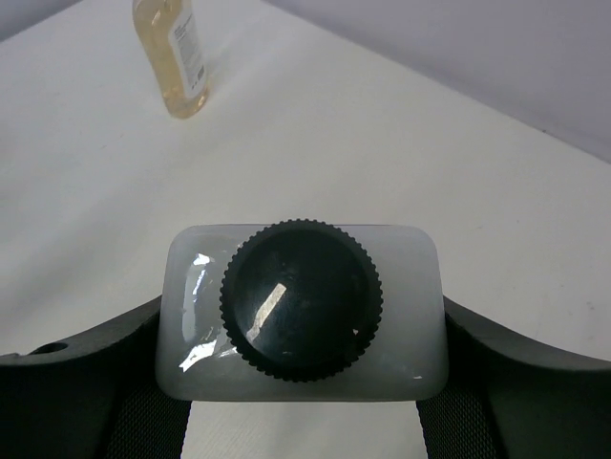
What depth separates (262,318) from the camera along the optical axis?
0.269 ft

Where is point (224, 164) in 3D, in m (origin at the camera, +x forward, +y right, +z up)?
(0.492, -0.112, 0.088)

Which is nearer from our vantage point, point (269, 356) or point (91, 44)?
point (269, 356)

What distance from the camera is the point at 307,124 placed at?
0.530 metres

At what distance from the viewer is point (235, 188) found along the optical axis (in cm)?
47.4

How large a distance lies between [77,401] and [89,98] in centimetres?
61.0

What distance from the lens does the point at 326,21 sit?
646 millimetres

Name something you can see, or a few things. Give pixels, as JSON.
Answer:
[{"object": "clear bottle", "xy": [301, 308]}]

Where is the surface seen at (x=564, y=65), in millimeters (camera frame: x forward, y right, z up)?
(476, 329, 215)

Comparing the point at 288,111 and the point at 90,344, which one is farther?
the point at 288,111

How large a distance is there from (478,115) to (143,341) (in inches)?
22.76

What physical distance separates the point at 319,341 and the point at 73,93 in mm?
637

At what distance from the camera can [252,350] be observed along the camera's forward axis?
81 mm

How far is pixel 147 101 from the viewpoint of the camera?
1.798 feet

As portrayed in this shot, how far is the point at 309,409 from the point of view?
35.2cm

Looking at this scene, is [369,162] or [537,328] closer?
[537,328]

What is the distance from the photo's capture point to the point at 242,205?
1.517 feet

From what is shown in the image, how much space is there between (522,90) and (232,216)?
446 mm
